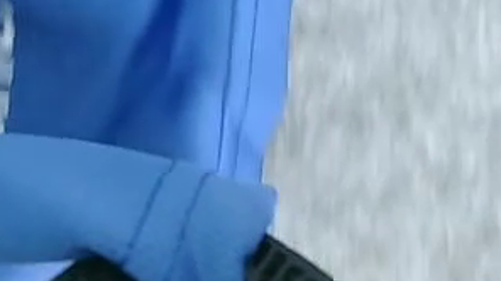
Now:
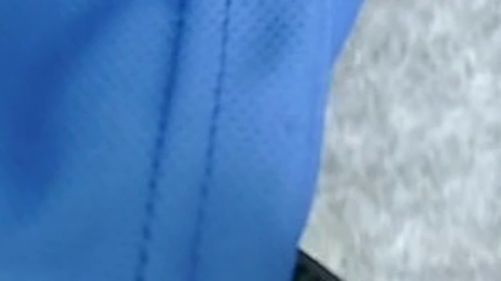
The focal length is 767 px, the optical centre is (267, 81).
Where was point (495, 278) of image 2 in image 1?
[395, 90]
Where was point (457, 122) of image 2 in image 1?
out of view
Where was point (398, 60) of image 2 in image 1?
out of view
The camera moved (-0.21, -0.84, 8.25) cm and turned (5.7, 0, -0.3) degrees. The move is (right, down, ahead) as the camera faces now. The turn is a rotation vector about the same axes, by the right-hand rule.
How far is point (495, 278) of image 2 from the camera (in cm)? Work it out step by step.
Match in image 1: (395, 90)
Lens distortion: small
Corrected for the turn = (395, 90) rotated by (-5.7, 0, 0.3) degrees = (396, 167)
Parallax in y = 167 - 278 = -111 px
Pixels from centre = 167 - 81 = 86 px
Depth = (focal length × move down - pixels from centre × move ahead) / parallax = (767 × (-0.84) - 86 × 8.25) / (-111) = (-644.28 - 709.5) / (-111) = -1353.78 / (-111) = 12.2 cm
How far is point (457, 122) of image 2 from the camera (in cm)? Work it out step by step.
Match in image 1: out of view, so can't triangulate
Depth by eye ≈ 12.2 cm
